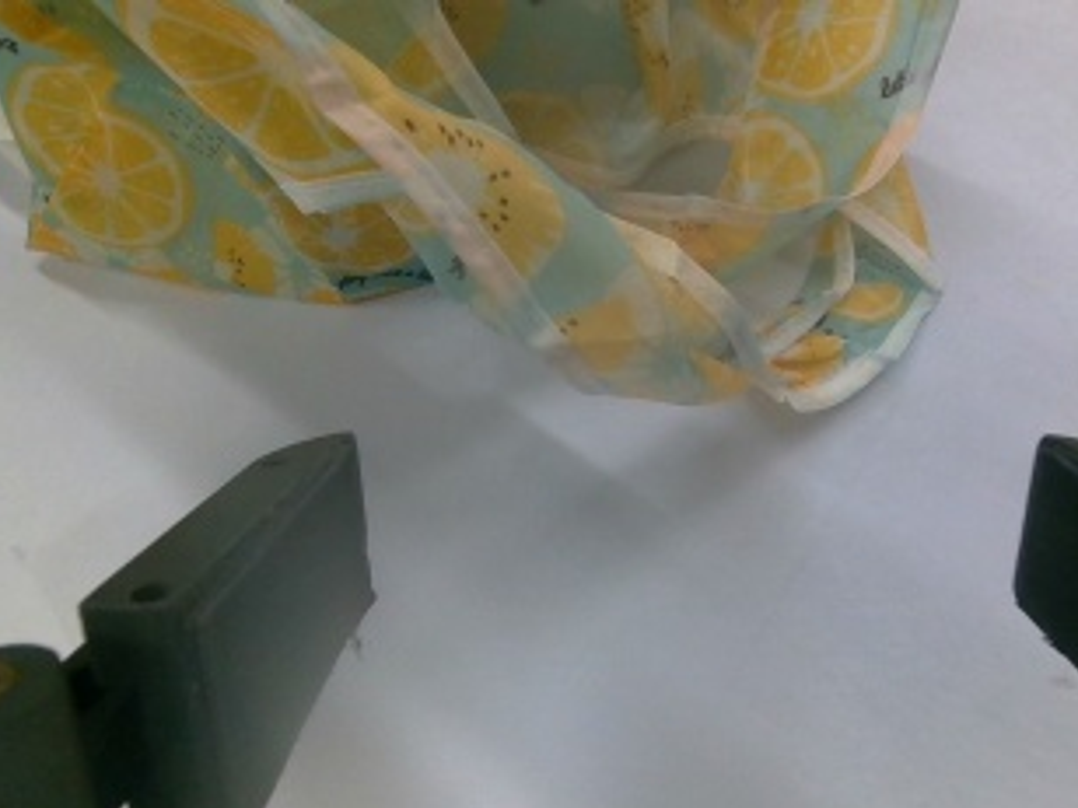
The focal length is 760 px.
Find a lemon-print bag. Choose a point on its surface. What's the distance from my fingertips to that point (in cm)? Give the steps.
Where the fingertips would meet: at (681, 477), depth ≈ 11.2 cm
Lemon-print bag: at (512, 183), depth ≈ 12.2 cm
Forward = object depth - fingertip depth = 12.2 - 11.2 = 1.0 cm
Right of the fingertips ≈ -2.6 cm
Down from the fingertips ≈ -4.7 cm
Total distance = √(forward² + right² + down²) = √(1.0² + (-2.6)² + (-4.7)²) = 5.5 cm
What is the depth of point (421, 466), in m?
0.242
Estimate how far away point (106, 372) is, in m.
0.266
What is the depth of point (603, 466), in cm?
23.9
